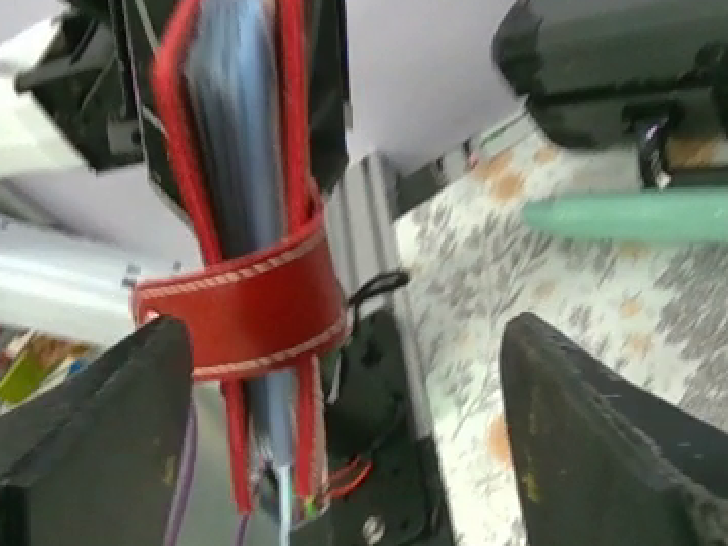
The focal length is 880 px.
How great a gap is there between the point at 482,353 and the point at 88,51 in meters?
0.341

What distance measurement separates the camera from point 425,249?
0.711 m

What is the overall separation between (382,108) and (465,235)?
0.607ft

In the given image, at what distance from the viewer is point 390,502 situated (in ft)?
1.872

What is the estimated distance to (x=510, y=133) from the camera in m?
0.758

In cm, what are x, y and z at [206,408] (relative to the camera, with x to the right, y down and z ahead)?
(-13.4, 11.4, 75.4)

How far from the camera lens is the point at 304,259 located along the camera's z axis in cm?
16.2

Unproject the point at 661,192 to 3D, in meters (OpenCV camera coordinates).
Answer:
(0.183, -0.050, 0.544)

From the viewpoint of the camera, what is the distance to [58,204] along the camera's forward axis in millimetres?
836

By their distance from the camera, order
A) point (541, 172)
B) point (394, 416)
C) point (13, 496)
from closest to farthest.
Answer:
1. point (13, 496)
2. point (394, 416)
3. point (541, 172)

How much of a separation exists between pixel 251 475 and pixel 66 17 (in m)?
0.279

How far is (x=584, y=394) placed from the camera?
10.3 centimetres

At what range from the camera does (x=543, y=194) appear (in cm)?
66.5

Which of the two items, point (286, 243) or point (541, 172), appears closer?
point (286, 243)

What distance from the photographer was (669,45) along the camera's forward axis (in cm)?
53.0

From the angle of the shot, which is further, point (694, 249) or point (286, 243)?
point (694, 249)

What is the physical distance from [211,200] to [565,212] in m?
0.466

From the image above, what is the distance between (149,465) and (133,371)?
15 mm

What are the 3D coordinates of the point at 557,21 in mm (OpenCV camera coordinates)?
(129, -169, 583)

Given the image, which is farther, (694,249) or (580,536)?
(694,249)

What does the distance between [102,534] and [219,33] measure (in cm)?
9.3

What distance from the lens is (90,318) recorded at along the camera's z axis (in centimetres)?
51.7

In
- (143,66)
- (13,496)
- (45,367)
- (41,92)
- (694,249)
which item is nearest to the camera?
(13,496)
